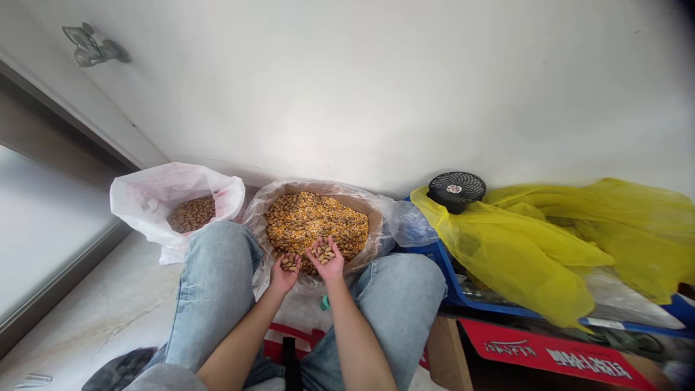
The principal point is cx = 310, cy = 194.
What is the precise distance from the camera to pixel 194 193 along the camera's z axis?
2.532ft

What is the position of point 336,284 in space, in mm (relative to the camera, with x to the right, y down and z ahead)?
(63, 286, 408)

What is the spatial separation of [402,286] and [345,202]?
0.49m

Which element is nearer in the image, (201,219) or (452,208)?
(452,208)

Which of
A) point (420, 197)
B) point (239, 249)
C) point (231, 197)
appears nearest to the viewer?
point (239, 249)

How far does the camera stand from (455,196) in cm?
56.7

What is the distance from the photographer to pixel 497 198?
581mm

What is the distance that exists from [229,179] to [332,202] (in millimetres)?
453

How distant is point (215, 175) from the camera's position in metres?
0.65

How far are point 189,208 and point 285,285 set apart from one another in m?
0.67

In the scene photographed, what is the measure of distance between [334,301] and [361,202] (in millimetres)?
459

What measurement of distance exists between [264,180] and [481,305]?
873mm

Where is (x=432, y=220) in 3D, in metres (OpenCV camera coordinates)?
(0.360, 0.103, 0.502)

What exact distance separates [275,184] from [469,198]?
0.66 meters

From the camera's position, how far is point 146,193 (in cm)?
60.2

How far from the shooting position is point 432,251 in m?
0.50

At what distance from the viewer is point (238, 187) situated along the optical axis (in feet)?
2.10

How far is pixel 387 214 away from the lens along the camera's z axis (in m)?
0.60

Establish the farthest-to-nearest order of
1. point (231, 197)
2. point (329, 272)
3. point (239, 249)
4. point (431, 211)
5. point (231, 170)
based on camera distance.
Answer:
point (231, 170) → point (231, 197) → point (431, 211) → point (329, 272) → point (239, 249)

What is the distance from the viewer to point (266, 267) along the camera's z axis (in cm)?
52.2

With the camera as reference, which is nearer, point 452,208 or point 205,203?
point 452,208

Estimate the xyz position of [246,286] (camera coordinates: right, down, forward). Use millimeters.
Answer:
(-130, 250, 347)
